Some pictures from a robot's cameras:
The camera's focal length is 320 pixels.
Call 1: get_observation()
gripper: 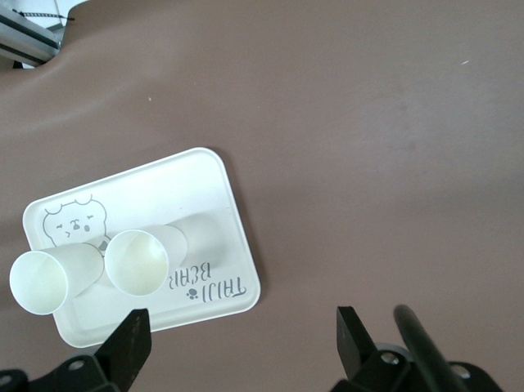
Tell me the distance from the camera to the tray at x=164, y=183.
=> Approx. 41.9 cm.
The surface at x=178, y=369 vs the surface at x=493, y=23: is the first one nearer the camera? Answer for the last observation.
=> Nope.
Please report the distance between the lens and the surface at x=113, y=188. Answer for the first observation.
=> Approx. 43.0 cm.
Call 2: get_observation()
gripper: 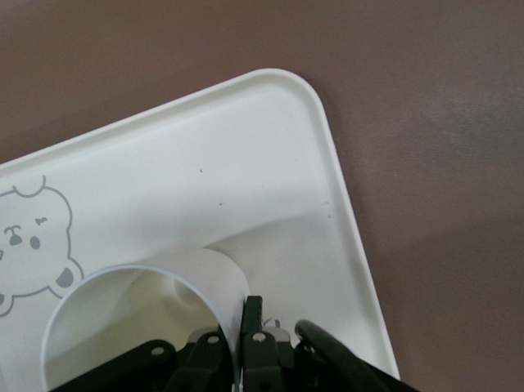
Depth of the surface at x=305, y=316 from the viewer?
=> Approx. 19.6 cm.
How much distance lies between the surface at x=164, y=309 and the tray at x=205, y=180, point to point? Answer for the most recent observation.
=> Approx. 8.4 cm.
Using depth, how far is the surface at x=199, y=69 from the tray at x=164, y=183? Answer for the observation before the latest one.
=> Approx. 15.3 cm.
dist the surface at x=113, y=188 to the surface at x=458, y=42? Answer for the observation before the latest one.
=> Approx. 46.3 cm.
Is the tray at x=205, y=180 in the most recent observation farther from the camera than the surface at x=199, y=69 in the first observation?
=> Nope.
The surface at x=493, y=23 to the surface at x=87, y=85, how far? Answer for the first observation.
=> Approx. 50.1 cm.
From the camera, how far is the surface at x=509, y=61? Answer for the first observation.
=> Approx. 35.1 cm.
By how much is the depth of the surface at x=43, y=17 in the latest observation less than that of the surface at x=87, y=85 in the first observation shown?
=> 20.6 cm.
